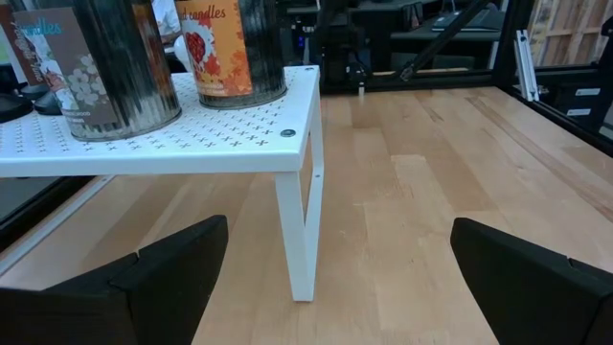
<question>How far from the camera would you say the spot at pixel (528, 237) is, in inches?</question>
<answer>Depth: 11.5 in.</answer>
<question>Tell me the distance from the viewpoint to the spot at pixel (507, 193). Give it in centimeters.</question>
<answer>I'd estimate 35.3 cm.</answer>
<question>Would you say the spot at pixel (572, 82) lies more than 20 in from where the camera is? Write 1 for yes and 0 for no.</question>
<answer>1</answer>
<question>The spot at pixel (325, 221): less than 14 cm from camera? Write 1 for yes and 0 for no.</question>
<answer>0</answer>
